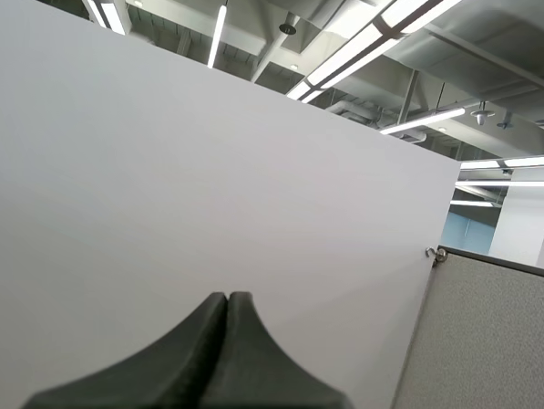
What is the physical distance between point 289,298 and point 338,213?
144 millimetres

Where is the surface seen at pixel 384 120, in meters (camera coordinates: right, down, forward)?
(1.496, -1.112, 4.733)

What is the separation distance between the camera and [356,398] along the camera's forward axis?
0.547 m

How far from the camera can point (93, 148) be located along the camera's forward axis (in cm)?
44.2

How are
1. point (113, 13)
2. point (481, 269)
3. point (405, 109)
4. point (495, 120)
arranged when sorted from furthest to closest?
point (405, 109)
point (495, 120)
point (113, 13)
point (481, 269)

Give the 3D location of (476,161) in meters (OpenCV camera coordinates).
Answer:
(2.356, -0.499, 4.067)

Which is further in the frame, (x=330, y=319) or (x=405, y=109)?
(x=405, y=109)

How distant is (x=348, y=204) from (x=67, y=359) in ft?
1.425

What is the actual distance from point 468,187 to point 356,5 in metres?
4.112

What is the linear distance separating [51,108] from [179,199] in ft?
0.619

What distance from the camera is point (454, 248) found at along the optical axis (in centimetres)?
55.2

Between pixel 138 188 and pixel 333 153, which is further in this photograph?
pixel 333 153

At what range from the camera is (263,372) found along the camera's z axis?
0.063 metres

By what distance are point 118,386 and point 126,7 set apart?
4.313 metres

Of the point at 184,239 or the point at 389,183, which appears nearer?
the point at 184,239

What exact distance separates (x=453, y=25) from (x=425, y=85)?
217.4cm

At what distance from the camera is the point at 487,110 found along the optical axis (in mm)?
2962

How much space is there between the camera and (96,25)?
0.439 metres

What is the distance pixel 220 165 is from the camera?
48.0 centimetres

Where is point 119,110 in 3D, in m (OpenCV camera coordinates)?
(-0.194, -0.120, 0.448)

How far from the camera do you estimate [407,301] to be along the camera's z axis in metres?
0.562

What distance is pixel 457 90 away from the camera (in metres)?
3.739

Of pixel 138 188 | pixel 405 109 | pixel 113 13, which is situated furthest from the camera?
pixel 405 109
